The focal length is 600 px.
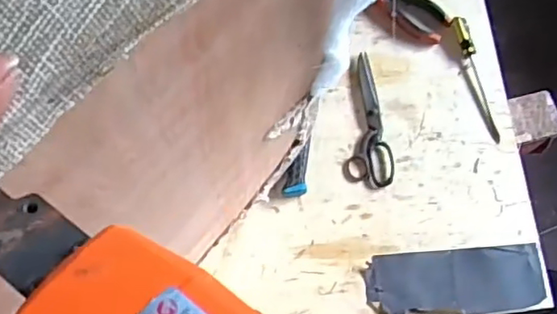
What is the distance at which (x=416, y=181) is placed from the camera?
31.15 inches

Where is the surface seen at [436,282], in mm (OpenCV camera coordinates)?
(198, 158, 739)

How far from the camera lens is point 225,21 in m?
0.35

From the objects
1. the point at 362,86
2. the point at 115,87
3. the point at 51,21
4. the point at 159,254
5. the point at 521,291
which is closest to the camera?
the point at 159,254

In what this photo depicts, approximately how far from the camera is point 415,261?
0.75 metres

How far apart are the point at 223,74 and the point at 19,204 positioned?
0.19 metres

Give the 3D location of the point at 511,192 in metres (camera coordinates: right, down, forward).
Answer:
(0.308, 0.047, 0.775)

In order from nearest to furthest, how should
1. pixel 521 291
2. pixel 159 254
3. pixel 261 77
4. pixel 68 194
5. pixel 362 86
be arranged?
pixel 159 254
pixel 68 194
pixel 261 77
pixel 521 291
pixel 362 86

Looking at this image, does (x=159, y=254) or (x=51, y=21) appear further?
(x=51, y=21)

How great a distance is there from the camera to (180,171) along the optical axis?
46.6 cm

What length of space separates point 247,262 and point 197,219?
0.570 feet

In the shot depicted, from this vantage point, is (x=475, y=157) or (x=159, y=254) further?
(x=475, y=157)

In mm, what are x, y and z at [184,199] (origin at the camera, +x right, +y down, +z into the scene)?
(-80, 37, 526)

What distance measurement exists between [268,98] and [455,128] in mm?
373

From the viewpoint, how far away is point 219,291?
205 millimetres

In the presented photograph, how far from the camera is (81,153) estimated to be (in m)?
0.32

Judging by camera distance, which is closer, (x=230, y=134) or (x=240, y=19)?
(x=240, y=19)

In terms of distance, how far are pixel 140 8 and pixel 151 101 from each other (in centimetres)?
9.3

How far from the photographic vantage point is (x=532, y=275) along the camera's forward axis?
73.8 cm

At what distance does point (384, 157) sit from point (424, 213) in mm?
91

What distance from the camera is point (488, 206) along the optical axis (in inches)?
30.45

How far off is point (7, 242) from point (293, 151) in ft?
1.70

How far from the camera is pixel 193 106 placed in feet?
1.32
